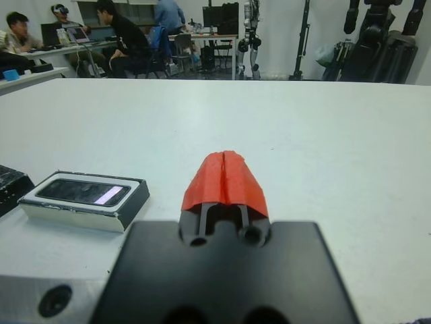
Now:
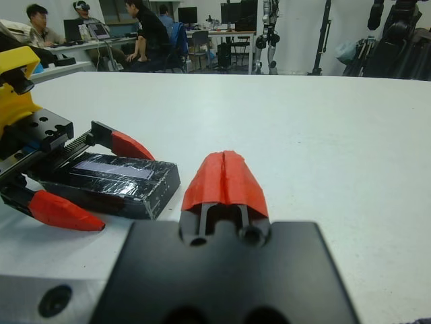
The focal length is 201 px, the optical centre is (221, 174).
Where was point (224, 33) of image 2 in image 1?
[207, 36]
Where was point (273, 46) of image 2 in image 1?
[255, 50]
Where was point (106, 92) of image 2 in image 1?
[86, 100]
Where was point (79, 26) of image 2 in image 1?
[57, 30]
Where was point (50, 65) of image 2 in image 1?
[26, 71]
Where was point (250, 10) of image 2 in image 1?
[232, 14]
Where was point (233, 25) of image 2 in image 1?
[215, 28]
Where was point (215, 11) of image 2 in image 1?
[197, 14]
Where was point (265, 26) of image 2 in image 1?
[247, 30]
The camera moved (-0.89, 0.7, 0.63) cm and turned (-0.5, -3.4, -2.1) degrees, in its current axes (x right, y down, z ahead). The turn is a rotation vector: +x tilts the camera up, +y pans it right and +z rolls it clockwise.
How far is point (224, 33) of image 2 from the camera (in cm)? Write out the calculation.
Same point in image 1: (207, 36)
Lens distortion: small
Corrected for the turn = (207, 36) rotated by (0.5, 3.4, 2.1) degrees = (224, 33)
Disparity in x = 224 − 224 = 0 px, too small to triangulate
Depth ≈ 236.2 cm
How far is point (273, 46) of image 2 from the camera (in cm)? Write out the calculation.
Same point in image 1: (255, 50)
Lens distortion: small
Corrected for the turn = (255, 50) rotated by (0.5, 3.4, 2.1) degrees = (272, 48)
Disparity in y = 48 − 46 = 2 px, too small to triangulate
Depth ≈ 205.6 cm
